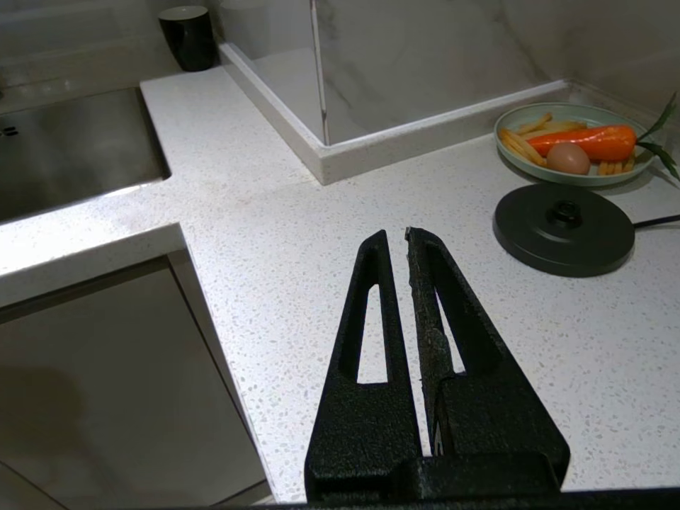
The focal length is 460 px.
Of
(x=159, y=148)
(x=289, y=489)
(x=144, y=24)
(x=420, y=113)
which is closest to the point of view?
(x=289, y=489)

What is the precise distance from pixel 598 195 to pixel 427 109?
0.759ft

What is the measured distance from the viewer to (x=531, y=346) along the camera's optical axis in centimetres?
36.5

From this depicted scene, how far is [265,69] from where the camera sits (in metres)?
0.667

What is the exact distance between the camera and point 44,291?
0.514m

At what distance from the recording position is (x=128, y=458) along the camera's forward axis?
76.2cm

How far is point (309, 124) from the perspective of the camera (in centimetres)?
57.4

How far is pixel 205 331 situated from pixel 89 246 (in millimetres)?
213

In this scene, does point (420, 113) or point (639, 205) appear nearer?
point (639, 205)

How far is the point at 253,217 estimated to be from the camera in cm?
52.8

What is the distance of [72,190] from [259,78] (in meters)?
0.480

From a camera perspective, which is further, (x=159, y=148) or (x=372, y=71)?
(x=159, y=148)

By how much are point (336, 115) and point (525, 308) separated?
11.88 inches

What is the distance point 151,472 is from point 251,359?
0.580 metres

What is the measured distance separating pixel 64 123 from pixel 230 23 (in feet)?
1.182

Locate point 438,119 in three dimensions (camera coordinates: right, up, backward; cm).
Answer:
(12.9, 17.7, -58.8)

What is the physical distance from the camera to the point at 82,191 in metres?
0.934

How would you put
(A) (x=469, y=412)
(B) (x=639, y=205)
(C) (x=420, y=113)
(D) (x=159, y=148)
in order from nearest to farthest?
1. (A) (x=469, y=412)
2. (B) (x=639, y=205)
3. (C) (x=420, y=113)
4. (D) (x=159, y=148)

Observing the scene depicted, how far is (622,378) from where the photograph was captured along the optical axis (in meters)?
0.335

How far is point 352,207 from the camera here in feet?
1.727

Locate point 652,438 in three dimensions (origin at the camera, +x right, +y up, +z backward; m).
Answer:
(0.216, -0.127, -0.299)

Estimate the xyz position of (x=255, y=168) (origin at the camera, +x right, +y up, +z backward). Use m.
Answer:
(-0.109, 0.112, -0.603)

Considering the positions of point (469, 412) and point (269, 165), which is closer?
point (469, 412)
